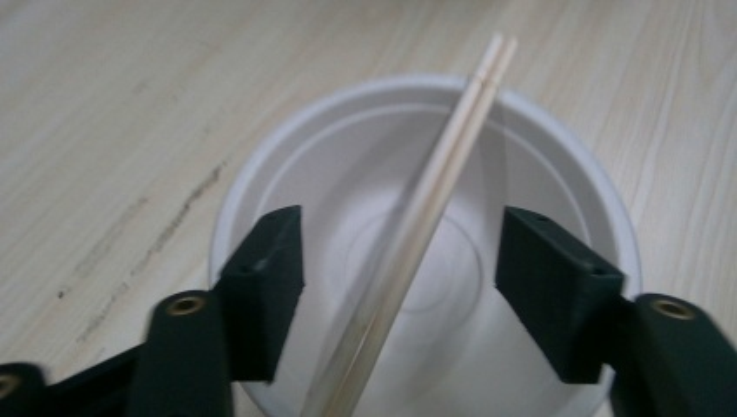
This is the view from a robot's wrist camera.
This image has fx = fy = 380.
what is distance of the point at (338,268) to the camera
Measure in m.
0.162 metres.
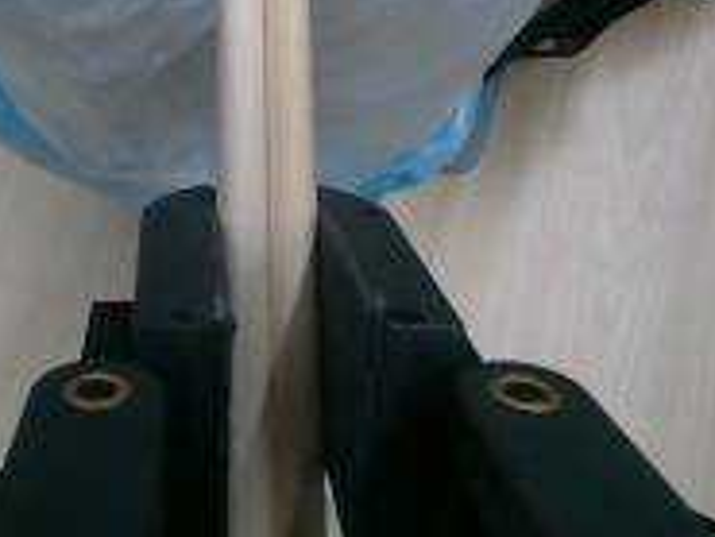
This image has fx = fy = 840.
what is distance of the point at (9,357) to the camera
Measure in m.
0.371 metres.
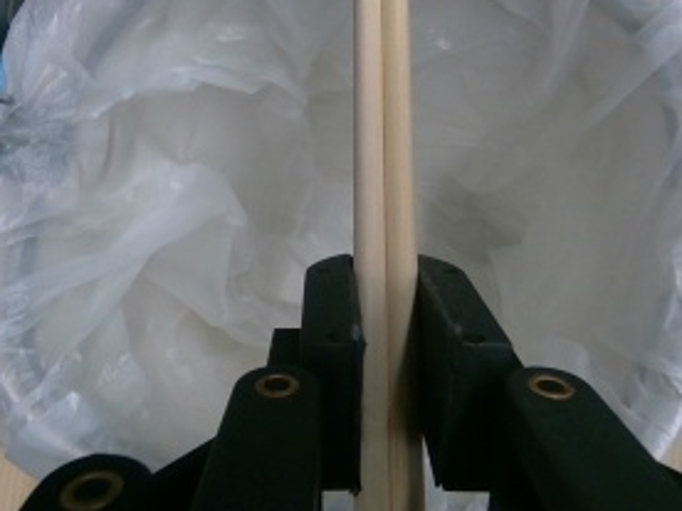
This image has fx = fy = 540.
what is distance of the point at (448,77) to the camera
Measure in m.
0.236 metres.
